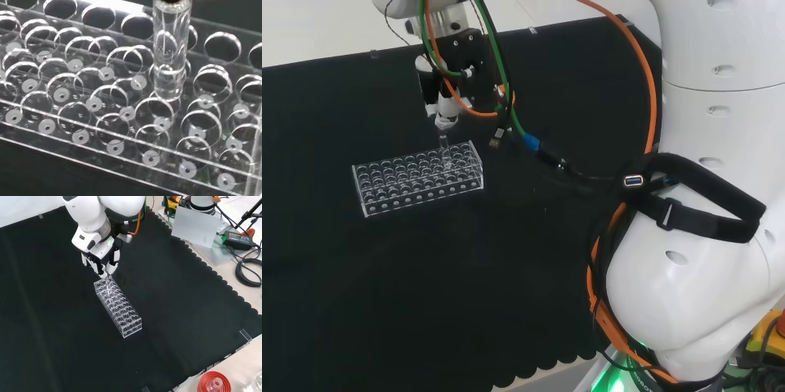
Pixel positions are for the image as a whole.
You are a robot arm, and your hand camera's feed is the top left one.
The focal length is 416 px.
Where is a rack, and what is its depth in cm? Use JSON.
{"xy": [117, 112], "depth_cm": 26.3}
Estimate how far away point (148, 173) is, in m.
0.260
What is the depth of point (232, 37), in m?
0.232
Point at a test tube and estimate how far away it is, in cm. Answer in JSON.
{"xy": [170, 57], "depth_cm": 19.8}
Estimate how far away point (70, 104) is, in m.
0.265
